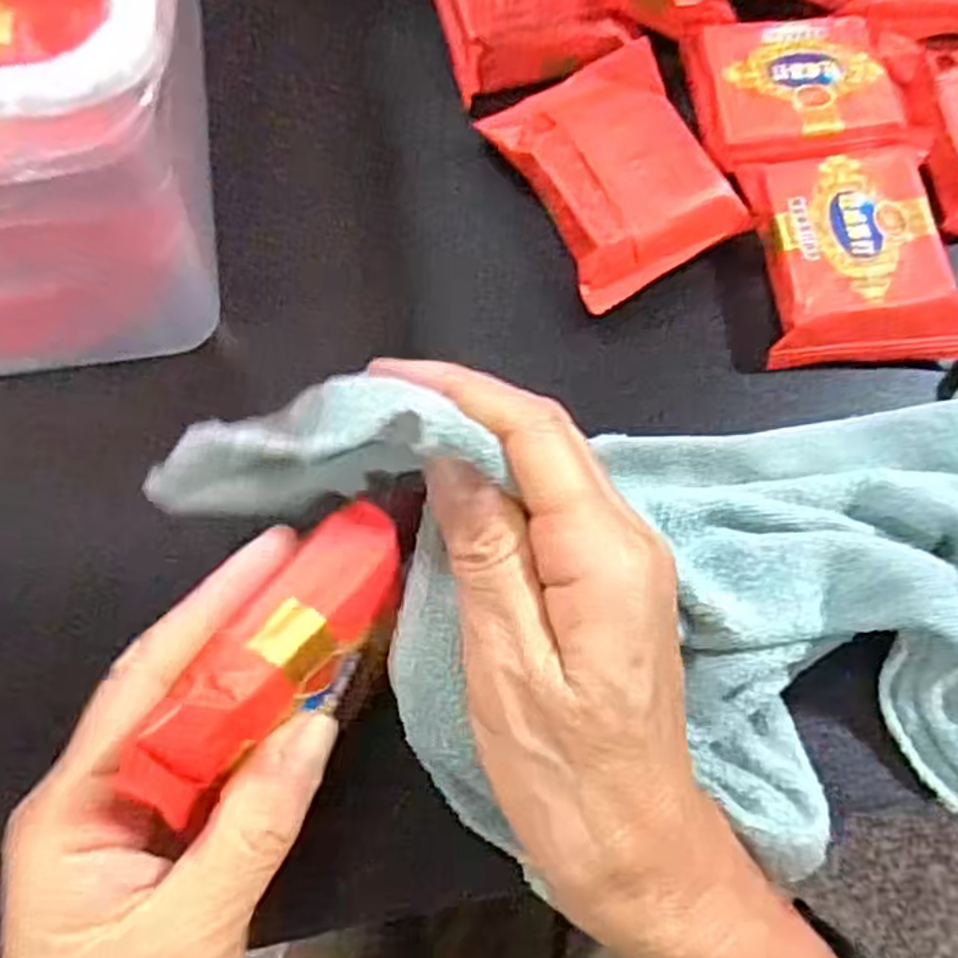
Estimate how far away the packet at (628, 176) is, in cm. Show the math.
Endpoints: (562, 80), (672, 270)
Physical size ≈ 8.0 cm
Size in the image = √((672 - 562)² + (270 - 80)²) = 220 px
Focal length ≈ 850 px
Distance from the camera = focal length × physical size / size in the image = 850 × 8.0 / 220 = 30.9 cm
